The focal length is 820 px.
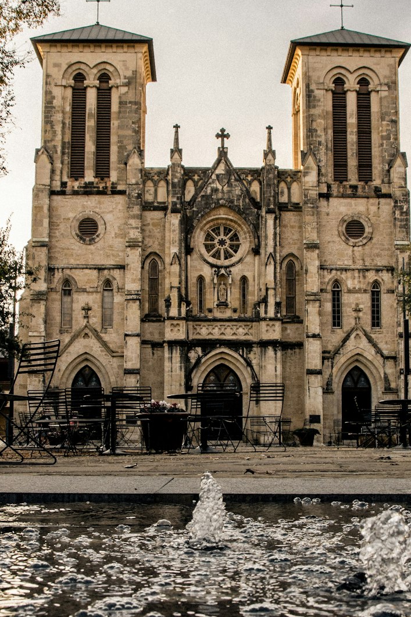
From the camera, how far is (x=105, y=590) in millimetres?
2778

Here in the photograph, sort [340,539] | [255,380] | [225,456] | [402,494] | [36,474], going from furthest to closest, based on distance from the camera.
[255,380]
[225,456]
[36,474]
[402,494]
[340,539]

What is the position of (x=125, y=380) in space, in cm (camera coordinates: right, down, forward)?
(-351, 314, 3614)

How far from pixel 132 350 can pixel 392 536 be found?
33.2 meters

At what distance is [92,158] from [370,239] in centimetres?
1349

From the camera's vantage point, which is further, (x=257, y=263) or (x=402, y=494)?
(x=257, y=263)

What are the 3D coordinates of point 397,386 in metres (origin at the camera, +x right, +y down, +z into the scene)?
(8.58, 3.48, 36.65)

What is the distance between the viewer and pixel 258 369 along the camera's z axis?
3645 cm

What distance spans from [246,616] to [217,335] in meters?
34.5

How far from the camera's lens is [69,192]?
38.4m

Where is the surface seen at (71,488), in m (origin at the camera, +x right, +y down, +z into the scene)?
(-1.03, 1.37, 6.29)

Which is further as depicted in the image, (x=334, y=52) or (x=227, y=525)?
(x=334, y=52)

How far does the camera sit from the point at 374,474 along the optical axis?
8.35m

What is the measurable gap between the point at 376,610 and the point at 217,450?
60.8ft

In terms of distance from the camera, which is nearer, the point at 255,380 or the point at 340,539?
the point at 340,539

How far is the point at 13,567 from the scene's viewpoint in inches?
128

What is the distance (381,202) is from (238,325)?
29.5ft

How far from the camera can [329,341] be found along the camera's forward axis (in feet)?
122

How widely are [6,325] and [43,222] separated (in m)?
5.38

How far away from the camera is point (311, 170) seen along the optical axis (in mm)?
38380

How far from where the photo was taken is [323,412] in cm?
3624

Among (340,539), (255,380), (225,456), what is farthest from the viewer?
(255,380)

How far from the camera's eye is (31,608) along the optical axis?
2490 millimetres
